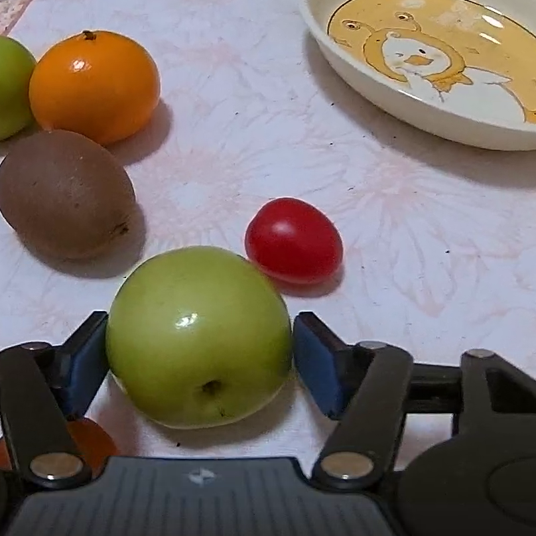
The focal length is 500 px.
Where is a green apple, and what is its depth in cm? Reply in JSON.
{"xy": [198, 325], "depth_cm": 11.3}
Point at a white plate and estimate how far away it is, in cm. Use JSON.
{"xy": [459, 50], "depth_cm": 26.4}
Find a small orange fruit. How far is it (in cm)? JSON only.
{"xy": [94, 85], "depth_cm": 20.5}
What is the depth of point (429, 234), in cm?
19.1
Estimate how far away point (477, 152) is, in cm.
21.7
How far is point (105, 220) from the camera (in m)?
0.178
